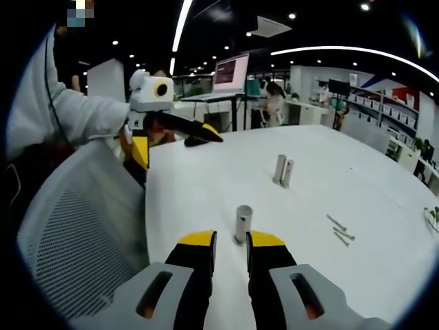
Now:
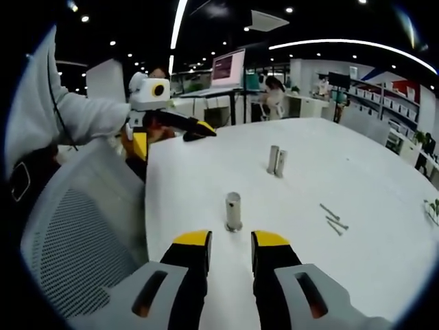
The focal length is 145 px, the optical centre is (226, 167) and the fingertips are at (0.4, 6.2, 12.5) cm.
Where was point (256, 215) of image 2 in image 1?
[264, 227]
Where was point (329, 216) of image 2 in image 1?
[336, 227]
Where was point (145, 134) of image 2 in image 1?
[146, 138]
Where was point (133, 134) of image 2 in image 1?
[132, 138]
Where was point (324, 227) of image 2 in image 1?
[331, 238]
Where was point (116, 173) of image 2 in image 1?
[115, 178]
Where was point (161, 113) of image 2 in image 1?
[163, 115]
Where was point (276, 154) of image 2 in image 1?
[283, 163]
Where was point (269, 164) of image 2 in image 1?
[276, 174]
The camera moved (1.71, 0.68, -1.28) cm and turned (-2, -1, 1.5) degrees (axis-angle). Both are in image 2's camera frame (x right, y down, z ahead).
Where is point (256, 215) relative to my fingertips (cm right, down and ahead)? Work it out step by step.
Same point in image 1: (264, 227)
Lens distortion: too large to triangulate
Estimated depth ≈ 22.8 cm
Right of the camera ≈ 5.1 cm
Down from the camera ≈ 7.9 cm
Offset = (right, down, depth) - fingertips = (5.1, 7.9, 22.8) - (0.4, 6.2, 12.5) = (4.7, 1.7, 10.3) cm
Would the fingertips close on that exact spot? no
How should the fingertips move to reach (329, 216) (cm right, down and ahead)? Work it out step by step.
Same point in image 1: (336, 227)
Lens distortion: too large to triangulate
Estimated depth ≈ 20.2 cm
Right of the camera ≈ 18.4 cm
Down from the camera ≈ 8.8 cm
Offset = (right, down, depth) - fingertips = (18.4, 8.8, 20.2) - (0.4, 6.2, 12.5) = (18.0, 2.6, 7.7) cm
Would the fingertips close on that exact spot? no
